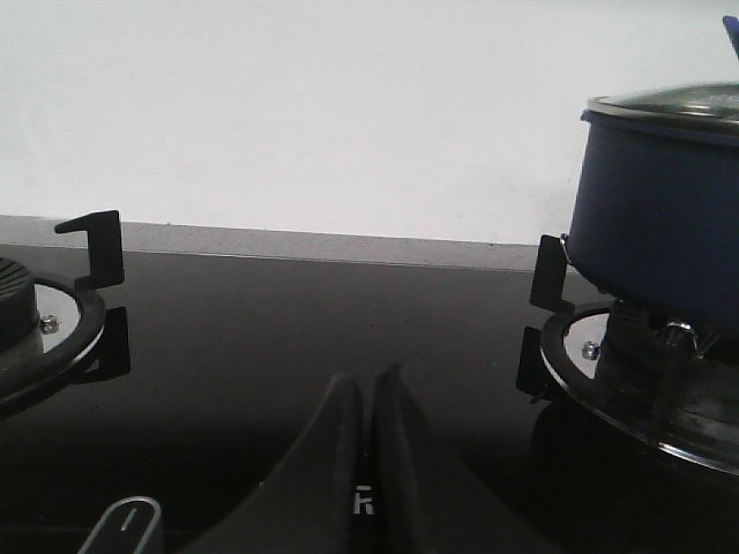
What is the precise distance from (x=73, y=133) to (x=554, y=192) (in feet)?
1.482

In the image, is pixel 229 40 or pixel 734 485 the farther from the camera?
pixel 229 40

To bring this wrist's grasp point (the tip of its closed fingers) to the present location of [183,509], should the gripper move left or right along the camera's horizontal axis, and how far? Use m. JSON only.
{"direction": "left", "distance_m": 0.072}

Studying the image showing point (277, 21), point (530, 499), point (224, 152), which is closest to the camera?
point (530, 499)

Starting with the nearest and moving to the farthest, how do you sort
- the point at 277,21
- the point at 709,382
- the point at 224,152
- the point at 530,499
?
the point at 530,499, the point at 709,382, the point at 277,21, the point at 224,152

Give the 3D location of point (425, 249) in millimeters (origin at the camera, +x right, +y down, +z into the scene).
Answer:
(52, -4, 532)

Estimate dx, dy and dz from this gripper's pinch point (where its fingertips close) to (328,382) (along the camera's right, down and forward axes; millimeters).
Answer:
(-22, 38, 197)

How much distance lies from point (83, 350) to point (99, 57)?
304 millimetres

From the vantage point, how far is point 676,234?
0.805 feet

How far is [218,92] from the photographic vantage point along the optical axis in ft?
1.689

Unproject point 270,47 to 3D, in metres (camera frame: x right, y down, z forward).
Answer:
(-0.087, -0.182, 0.503)

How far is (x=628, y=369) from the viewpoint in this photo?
298 millimetres

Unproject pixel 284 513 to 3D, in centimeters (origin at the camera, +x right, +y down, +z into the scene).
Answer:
(-1.0, 3.0, 6.7)

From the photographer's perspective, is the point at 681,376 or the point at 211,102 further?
the point at 211,102

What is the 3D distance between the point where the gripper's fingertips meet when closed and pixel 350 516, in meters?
0.042

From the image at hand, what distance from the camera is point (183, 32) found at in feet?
1.630

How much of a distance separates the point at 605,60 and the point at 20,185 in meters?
0.550

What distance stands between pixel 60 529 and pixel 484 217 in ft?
1.431

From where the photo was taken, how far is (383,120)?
526 mm

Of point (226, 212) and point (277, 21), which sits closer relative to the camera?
point (277, 21)

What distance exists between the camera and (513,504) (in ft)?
0.768

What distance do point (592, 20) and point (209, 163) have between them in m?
0.368

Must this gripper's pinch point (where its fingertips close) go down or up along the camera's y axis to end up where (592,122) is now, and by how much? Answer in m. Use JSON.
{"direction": "up", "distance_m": 0.099}

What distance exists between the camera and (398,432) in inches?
3.48

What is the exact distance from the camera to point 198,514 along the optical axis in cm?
21.9

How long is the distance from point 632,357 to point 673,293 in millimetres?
63

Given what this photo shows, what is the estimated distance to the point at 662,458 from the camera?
265 mm
